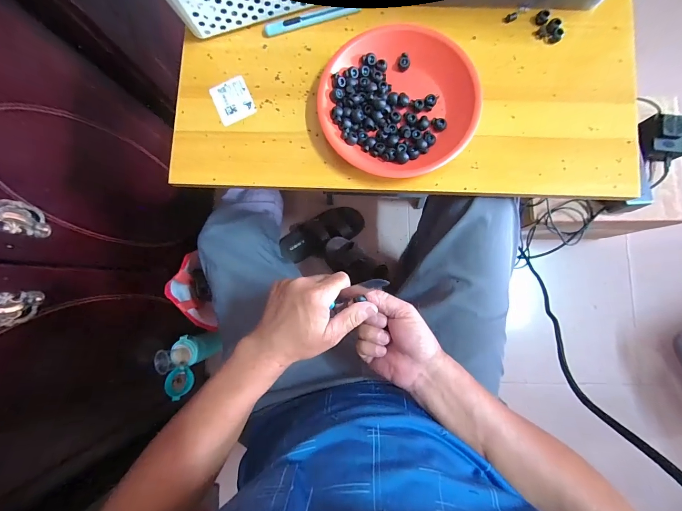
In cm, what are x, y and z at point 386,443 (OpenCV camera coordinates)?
(4.2, 17.6, 28.0)

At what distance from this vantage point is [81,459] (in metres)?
0.465

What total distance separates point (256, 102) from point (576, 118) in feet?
1.360

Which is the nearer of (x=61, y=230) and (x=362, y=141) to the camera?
(x=362, y=141)

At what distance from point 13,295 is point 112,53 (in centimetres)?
41.4

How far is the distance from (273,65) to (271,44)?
34 millimetres

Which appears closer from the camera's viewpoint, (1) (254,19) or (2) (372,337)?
(2) (372,337)

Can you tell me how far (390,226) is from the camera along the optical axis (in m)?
0.878

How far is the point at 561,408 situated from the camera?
100.8 cm

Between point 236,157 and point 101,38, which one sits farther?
point 101,38

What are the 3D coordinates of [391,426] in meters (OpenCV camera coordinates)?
(0.051, 0.170, 0.299)

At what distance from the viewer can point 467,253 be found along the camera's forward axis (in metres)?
0.400

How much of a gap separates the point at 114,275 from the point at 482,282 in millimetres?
606

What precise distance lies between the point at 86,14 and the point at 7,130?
0.726ft

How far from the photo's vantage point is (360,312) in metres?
0.331

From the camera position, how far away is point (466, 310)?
399 mm

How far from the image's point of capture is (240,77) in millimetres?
419

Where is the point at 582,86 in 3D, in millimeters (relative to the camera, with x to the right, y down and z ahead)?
(309, -217, 385)

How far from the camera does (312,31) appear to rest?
417 millimetres

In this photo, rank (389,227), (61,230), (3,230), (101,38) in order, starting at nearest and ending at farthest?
(3,230), (61,230), (101,38), (389,227)

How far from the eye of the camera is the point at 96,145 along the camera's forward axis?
0.504m

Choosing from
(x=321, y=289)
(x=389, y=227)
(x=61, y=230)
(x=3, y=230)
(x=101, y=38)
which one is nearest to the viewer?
(x=321, y=289)

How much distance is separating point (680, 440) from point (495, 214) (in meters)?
0.981
